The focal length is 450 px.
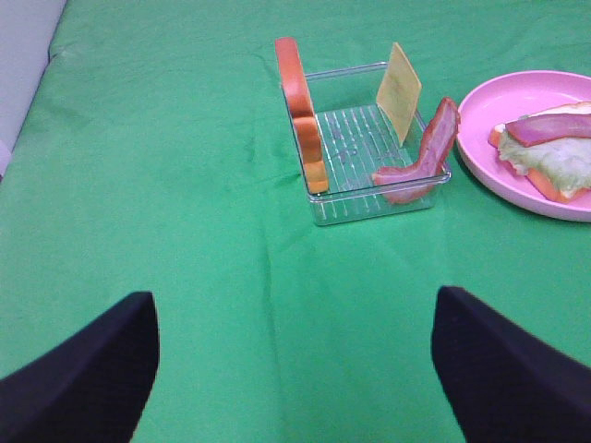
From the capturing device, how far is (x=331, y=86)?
547 millimetres

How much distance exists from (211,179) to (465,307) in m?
0.42

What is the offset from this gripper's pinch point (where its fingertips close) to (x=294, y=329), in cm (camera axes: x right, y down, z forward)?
(0.0, 7.5, 26.1)

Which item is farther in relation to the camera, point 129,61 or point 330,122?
point 129,61

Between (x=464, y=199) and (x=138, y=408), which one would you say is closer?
(x=138, y=408)

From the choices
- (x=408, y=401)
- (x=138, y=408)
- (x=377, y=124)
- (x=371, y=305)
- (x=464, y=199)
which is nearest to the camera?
(x=138, y=408)

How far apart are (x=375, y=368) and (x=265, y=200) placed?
0.656 feet

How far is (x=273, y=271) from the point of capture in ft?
1.37

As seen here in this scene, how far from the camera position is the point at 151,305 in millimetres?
116

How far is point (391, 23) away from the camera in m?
0.68

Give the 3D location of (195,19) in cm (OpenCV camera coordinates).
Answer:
(-15.6, -28.8, 72.9)

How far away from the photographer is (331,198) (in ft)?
1.34

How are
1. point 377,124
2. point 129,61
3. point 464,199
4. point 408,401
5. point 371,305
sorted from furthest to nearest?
1. point 129,61
2. point 377,124
3. point 464,199
4. point 371,305
5. point 408,401

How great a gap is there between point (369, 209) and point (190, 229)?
0.18 metres

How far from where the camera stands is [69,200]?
494mm

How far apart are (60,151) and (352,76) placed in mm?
358

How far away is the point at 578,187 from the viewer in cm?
41.2

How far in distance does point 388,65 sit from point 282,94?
0.461ft

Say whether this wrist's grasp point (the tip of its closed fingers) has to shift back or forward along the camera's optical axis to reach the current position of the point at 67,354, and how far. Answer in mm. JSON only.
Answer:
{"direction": "back", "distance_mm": 36}

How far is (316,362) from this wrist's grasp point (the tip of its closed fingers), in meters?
0.26

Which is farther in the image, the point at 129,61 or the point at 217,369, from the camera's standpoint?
the point at 129,61

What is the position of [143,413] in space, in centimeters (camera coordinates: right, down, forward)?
(-11.3, 16.0, 34.6)

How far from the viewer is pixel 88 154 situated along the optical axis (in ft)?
1.77

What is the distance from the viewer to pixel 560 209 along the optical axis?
0.41 meters

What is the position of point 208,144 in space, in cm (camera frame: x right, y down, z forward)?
(-10.1, -6.7, 53.8)

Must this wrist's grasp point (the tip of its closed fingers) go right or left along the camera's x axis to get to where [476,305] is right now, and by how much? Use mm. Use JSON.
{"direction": "right", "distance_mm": 42}

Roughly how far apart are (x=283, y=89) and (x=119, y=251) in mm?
224
